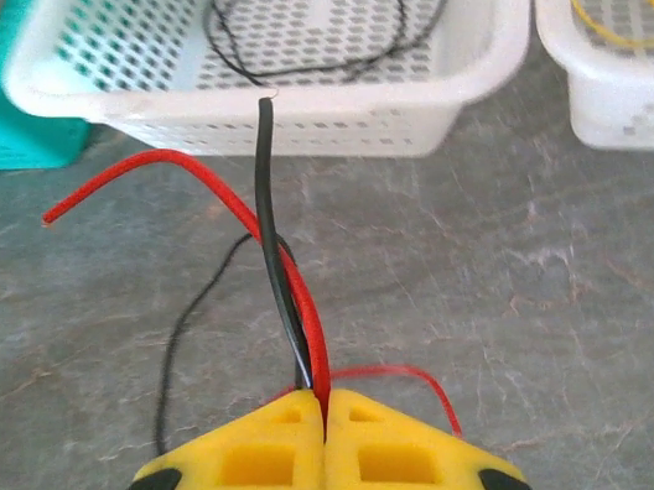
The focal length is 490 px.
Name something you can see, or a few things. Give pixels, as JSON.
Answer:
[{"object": "red cable", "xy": [149, 160]}, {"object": "black cable", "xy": [264, 176]}]

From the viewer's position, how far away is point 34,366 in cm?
30.5

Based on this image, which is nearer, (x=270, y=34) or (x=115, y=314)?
(x=115, y=314)

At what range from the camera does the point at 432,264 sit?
0.275m

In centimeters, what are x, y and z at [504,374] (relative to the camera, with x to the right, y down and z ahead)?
(9.0, 6.6, 24.6)

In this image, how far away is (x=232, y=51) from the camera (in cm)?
36.4

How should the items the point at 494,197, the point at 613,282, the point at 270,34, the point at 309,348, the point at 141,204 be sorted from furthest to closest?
1. the point at 270,34
2. the point at 141,204
3. the point at 494,197
4. the point at 613,282
5. the point at 309,348

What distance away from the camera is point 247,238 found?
12.11 inches

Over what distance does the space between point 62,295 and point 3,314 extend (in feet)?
0.147

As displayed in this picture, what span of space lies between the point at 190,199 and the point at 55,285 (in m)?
0.107

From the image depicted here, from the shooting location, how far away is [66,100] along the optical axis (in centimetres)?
23.5

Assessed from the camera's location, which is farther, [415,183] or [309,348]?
[415,183]

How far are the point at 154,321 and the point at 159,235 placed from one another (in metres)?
0.058

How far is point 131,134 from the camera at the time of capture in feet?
0.971

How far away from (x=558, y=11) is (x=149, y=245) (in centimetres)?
26.6

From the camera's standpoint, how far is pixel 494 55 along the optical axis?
194 mm

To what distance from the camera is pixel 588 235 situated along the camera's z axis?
0.862ft

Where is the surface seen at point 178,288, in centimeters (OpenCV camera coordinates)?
(-9.3, 2.8, 30.4)
